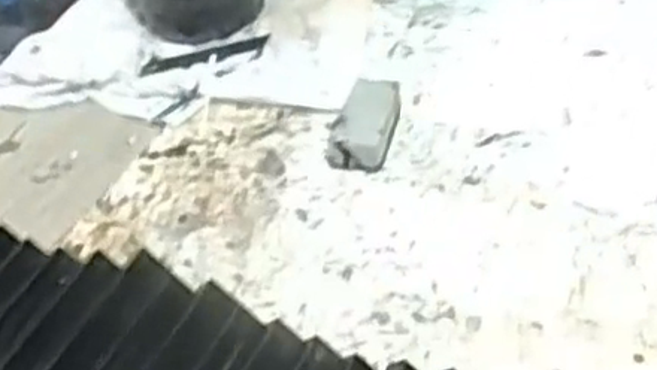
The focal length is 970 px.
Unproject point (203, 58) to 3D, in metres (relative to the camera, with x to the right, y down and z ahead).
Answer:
(-0.096, -0.097, 0.754)

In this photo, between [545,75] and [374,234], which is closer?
[374,234]

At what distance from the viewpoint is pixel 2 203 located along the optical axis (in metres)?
0.69

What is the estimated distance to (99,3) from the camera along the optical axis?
82.7 centimetres

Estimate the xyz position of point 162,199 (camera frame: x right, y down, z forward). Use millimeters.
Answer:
(-113, 10, 666)

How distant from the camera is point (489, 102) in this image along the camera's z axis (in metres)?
0.71

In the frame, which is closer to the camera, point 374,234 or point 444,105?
point 374,234

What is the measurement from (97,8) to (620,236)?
472 millimetres

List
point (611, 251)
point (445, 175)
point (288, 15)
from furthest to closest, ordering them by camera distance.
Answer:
point (288, 15) > point (445, 175) > point (611, 251)

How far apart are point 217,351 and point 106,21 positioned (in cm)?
40.9

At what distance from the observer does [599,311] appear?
567 millimetres

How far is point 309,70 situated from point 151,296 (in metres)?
0.29

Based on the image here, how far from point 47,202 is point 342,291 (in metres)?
0.23

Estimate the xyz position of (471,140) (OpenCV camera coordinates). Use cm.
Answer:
(10.0, -3.1, 68.1)

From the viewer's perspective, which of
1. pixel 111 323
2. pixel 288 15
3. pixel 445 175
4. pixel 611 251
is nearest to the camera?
pixel 111 323

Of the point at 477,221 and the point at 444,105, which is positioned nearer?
the point at 477,221

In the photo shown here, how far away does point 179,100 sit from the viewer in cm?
73.5

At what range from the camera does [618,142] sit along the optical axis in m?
0.67

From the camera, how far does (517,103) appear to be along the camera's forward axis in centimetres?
70.7

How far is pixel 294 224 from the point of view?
0.64 m

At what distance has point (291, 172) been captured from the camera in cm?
67.3

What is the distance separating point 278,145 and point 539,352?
0.24 metres

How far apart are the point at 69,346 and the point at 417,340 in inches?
7.76
